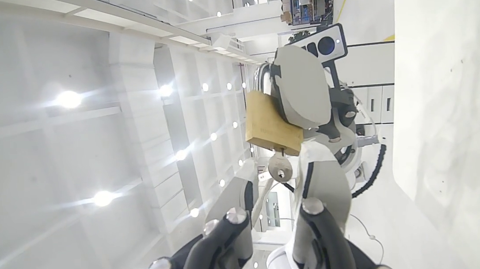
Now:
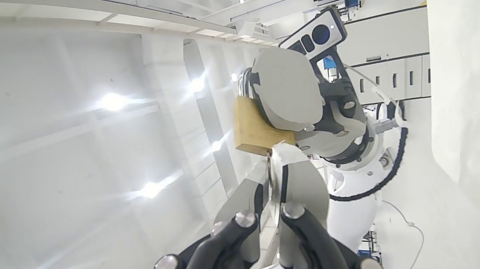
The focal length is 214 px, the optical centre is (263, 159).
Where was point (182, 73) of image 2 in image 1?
[150, 77]
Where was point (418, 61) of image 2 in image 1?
[379, 90]
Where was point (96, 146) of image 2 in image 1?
[45, 145]
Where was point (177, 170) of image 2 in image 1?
[135, 178]
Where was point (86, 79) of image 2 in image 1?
[42, 72]
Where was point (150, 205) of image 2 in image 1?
[101, 215]
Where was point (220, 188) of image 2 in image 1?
[181, 200]
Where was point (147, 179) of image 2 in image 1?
[100, 186]
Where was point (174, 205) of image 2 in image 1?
[130, 216]
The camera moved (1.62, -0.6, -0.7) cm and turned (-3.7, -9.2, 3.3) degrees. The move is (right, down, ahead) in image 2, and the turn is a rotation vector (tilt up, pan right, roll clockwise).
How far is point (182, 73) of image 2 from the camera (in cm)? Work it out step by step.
In image 1: (150, 77)
Lens distortion: too large to triangulate
Depth by eye: about 390.7 cm
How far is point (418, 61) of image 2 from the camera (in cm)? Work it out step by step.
In image 1: (379, 90)
Lens distortion: small
Without the rotation = (379, 90) rotated by (3.7, 9.2, -3.3) degrees = (427, 57)
Parallax in x = 427 - 418 = 9 px, too small to triangulate
Depth by eye: about 140.3 cm
